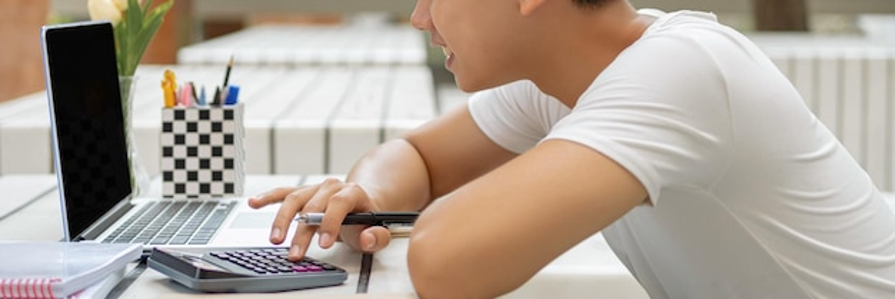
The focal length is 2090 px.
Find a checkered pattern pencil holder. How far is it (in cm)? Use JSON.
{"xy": [202, 152], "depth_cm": 250.9}
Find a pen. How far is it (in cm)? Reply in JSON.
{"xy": [363, 218], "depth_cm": 211.7}
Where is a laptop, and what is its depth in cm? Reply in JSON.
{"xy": [110, 162], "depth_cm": 233.6}
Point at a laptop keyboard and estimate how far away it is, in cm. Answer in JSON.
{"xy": [173, 223], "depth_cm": 230.9}
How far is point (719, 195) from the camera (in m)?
2.020
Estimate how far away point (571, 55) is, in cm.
207.5
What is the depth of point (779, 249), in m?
2.057
